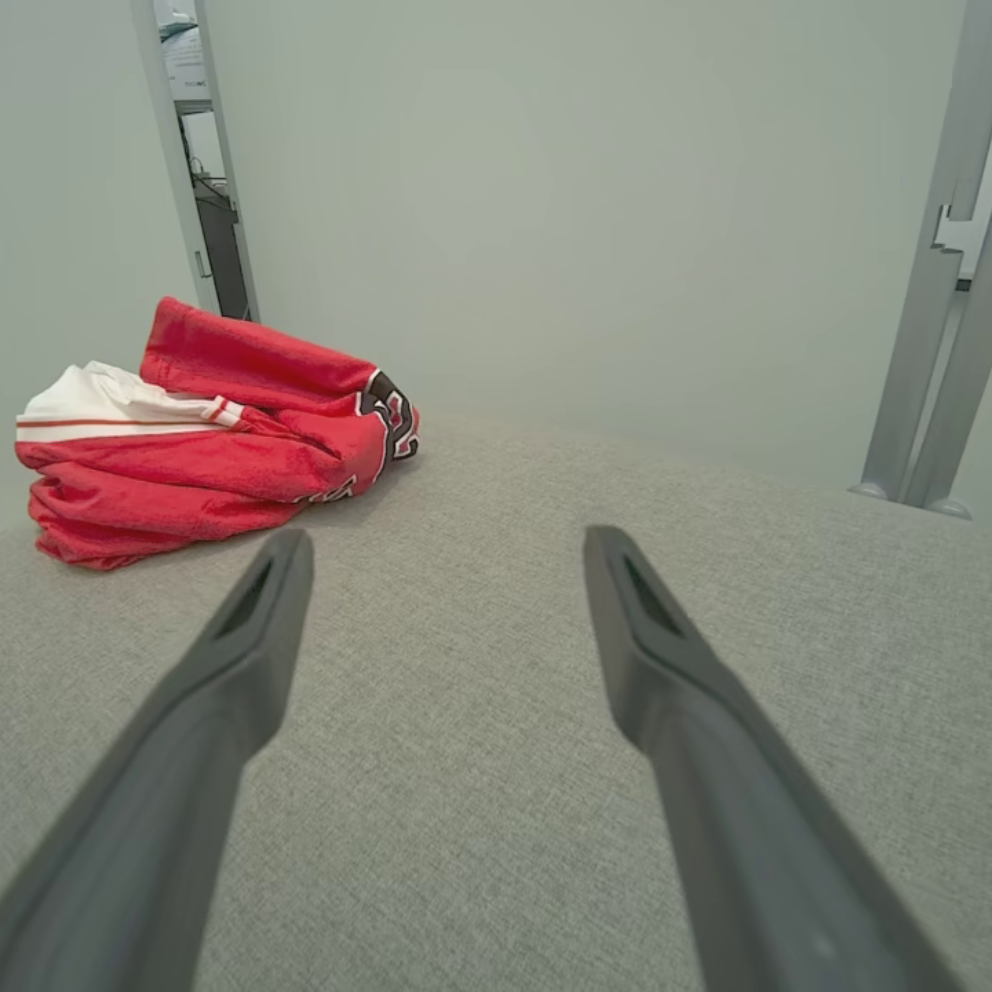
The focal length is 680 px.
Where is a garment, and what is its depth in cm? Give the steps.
Position in the image: (181, 452)
Edge pixels: (24, 463), (380, 371)
Size in pixels = sqrt((380 - 24)**2 + (463 - 371)**2) = 368 px
True size ~ 23.7 cm
Distance = focal length * true size / size in pixels = 680 * 23.7 / 368 = 43.8 cm
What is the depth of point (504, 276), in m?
0.871
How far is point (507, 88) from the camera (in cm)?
77.1
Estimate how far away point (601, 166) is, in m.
0.737
